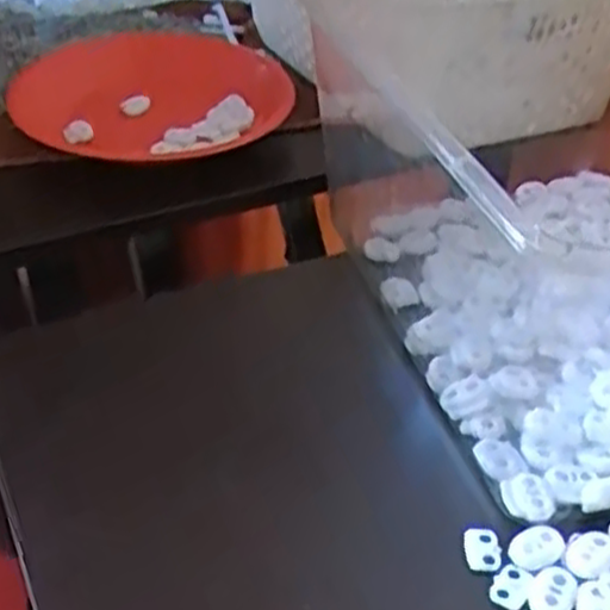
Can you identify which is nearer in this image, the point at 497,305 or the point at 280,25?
the point at 497,305

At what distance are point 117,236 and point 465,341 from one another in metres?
0.244

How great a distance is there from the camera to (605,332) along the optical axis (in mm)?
440

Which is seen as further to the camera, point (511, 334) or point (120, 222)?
point (120, 222)

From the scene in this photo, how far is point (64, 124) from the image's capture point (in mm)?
650

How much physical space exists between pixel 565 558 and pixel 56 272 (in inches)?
14.21

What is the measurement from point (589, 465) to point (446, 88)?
0.309 metres

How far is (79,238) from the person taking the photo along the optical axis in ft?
1.779

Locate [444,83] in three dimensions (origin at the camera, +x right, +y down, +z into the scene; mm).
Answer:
(94, -148, 602)

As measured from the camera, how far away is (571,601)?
33.3 centimetres

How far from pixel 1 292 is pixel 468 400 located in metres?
0.319

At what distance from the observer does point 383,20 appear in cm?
88.1

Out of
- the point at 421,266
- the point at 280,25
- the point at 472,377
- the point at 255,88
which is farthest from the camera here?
the point at 280,25

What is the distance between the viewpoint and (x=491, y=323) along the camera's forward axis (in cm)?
45.4

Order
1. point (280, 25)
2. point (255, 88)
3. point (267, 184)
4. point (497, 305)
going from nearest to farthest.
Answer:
point (497, 305) → point (267, 184) → point (255, 88) → point (280, 25)

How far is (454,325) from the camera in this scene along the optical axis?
451mm

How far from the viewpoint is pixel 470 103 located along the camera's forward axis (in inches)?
24.15

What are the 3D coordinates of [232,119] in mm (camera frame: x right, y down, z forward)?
(-51, -131, 633)

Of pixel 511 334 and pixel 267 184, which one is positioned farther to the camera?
pixel 267 184

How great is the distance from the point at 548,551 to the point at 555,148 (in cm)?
43.4

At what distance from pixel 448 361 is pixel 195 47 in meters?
0.429

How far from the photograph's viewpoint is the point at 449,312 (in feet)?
1.500

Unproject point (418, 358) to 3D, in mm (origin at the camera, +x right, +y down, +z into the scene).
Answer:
(55, 25, 440)
